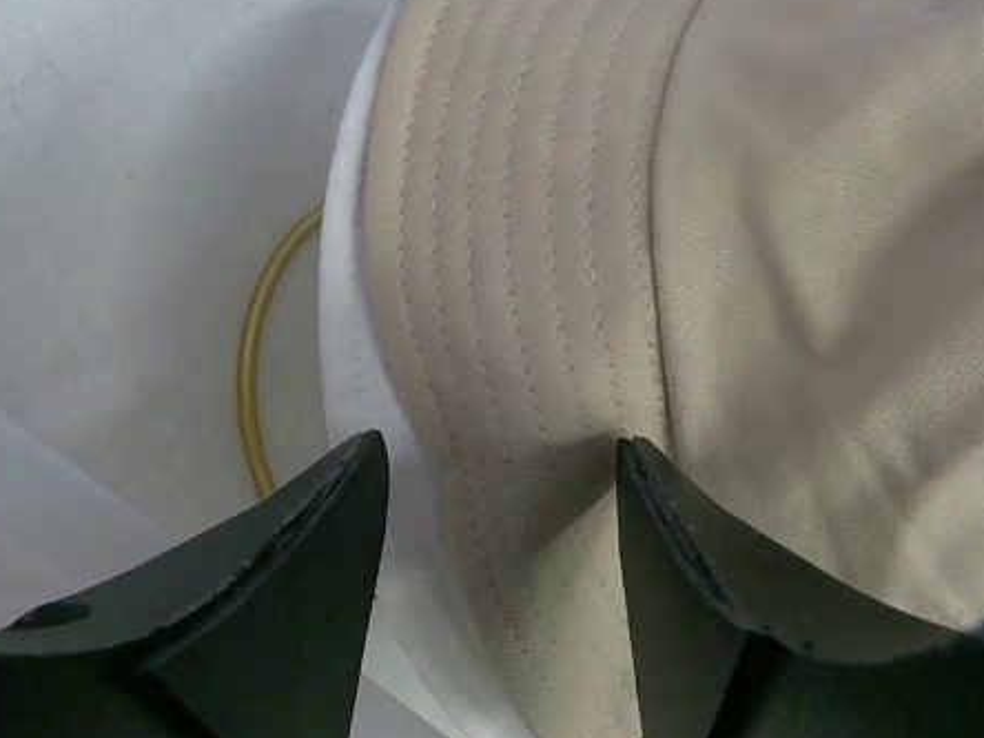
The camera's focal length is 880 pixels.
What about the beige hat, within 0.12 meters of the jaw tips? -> yes
